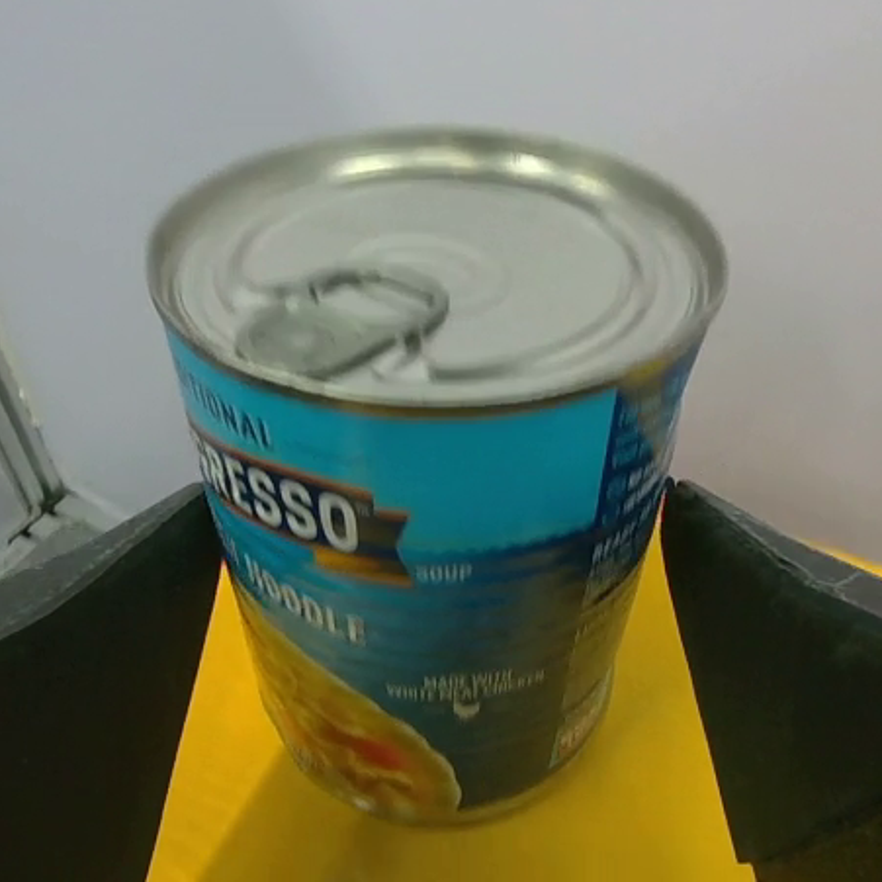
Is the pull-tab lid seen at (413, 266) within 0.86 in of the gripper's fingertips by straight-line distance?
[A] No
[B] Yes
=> A
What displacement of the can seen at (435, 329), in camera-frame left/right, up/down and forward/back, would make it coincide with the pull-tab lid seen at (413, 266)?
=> 0.1 in left, 0.4 in up, 0.5 in forward.
